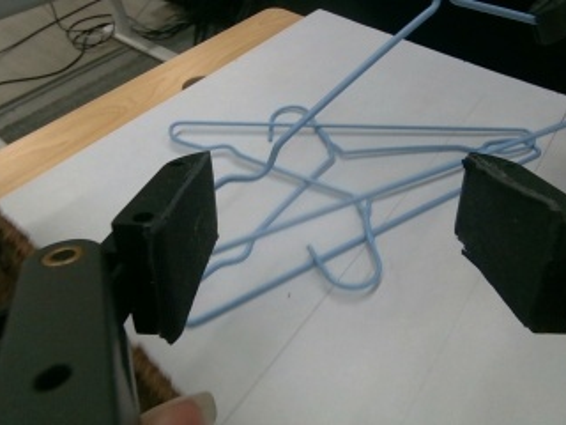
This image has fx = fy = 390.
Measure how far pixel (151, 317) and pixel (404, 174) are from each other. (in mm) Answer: about 338mm
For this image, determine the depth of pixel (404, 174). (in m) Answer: about 0.379m
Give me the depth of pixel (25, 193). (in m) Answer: about 0.378m
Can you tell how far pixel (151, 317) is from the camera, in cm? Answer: about 8.3cm
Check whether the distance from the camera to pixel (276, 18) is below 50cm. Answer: no
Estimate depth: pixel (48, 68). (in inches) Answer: about 71.3in
